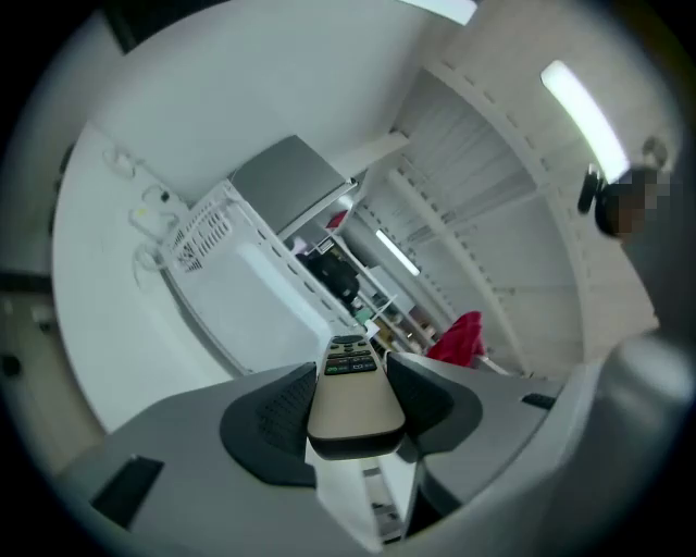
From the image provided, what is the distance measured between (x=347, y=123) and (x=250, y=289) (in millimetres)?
1446

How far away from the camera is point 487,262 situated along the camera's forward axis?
2057 millimetres

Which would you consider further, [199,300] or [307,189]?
[307,189]

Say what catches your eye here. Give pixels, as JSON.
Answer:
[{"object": "remote", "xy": [353, 397]}]

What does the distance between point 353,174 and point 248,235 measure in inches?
58.90

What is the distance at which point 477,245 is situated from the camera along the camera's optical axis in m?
2.02

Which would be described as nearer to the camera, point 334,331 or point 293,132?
point 334,331

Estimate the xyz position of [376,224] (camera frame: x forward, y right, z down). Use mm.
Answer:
(3719, 636, -1204)

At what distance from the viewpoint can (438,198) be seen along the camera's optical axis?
198.3cm

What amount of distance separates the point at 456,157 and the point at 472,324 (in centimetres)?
205.3

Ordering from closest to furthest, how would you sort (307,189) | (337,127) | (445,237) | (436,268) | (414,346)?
1. (307,189)
2. (337,127)
3. (445,237)
4. (436,268)
5. (414,346)

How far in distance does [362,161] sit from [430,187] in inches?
43.23

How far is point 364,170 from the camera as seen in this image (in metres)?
1.53

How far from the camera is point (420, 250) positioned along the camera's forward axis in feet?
10.77

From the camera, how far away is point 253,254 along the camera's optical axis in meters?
0.27

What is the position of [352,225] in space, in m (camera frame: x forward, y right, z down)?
(3.961, 0.078, -1.246)

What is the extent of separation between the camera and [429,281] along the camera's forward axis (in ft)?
12.76

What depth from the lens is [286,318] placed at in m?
0.26
